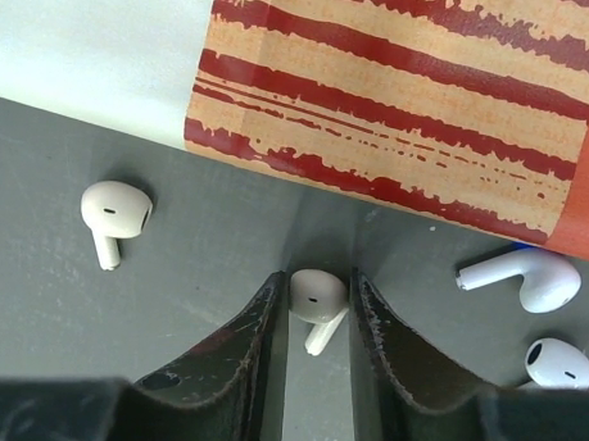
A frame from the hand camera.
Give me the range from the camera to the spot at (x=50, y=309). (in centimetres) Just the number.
17.5
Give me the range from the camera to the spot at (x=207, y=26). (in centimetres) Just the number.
11.6
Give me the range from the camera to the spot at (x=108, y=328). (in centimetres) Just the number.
17.5
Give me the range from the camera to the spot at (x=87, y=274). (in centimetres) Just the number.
16.5
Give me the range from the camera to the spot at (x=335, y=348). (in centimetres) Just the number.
16.4
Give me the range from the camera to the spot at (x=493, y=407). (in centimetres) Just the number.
3.2
